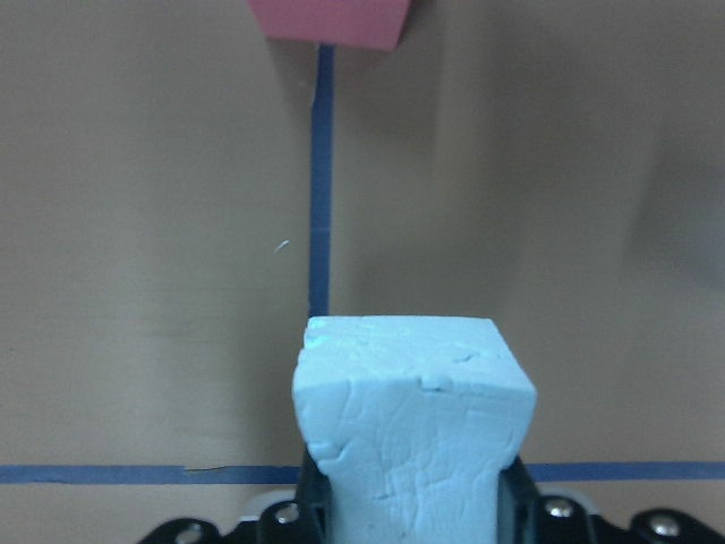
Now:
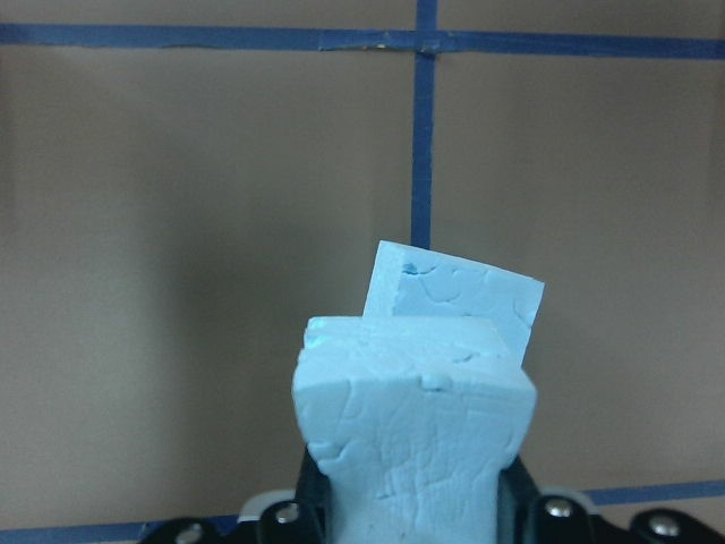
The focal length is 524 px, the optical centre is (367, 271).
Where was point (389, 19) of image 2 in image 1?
out of view
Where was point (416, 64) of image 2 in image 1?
out of view
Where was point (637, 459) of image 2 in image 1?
out of view
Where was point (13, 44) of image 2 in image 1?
out of view
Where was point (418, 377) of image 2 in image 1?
moved
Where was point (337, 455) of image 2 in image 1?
moved
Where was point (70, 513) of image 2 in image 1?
hidden
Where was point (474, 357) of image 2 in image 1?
moved
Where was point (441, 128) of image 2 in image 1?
out of view
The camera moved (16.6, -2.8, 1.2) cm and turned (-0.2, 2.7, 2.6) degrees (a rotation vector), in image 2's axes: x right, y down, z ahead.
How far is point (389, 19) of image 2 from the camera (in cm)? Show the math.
Same point in image 1: out of view, so can't triangulate
Estimated depth: about 24.7 cm
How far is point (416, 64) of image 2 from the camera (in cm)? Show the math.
Same point in image 1: out of view, so can't triangulate
Estimated depth: about 25.1 cm
